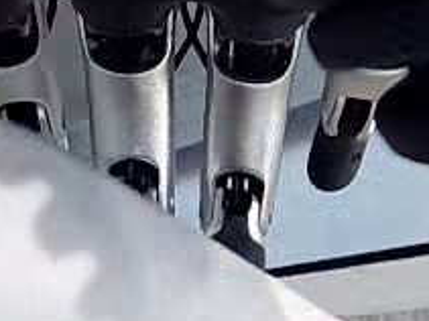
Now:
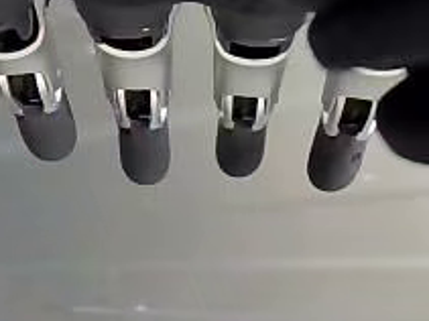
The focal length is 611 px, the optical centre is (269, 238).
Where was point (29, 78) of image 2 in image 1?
on the gripper
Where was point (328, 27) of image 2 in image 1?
on the gripper
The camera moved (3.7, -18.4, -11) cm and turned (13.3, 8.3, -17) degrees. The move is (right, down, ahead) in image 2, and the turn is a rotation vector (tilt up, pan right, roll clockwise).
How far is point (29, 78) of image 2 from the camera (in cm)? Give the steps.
Match in image 1: it moves with the camera, so can't triangulate
Depth by eye ≈ 15.3 cm
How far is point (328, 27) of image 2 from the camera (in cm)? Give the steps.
Match in image 1: it moves with the camera, so can't triangulate
Depth by eye ≈ 6.6 cm
